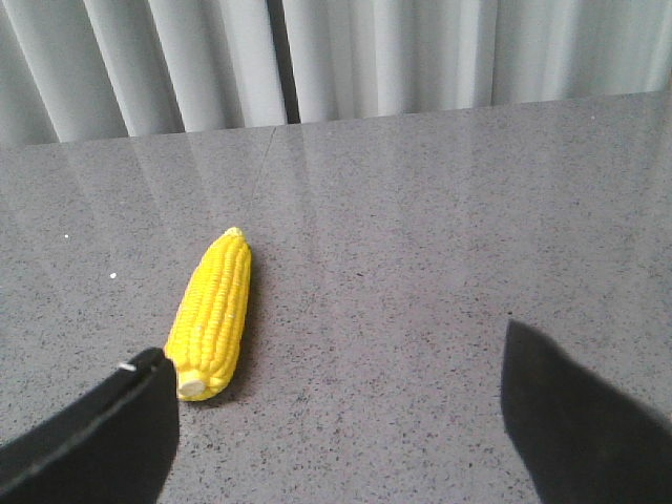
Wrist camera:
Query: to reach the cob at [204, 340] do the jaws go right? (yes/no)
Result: No.
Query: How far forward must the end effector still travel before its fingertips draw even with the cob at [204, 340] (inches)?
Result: 7.7 in.
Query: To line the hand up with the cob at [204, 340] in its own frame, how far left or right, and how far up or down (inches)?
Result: Left by 3.5 in, down by 4.3 in.
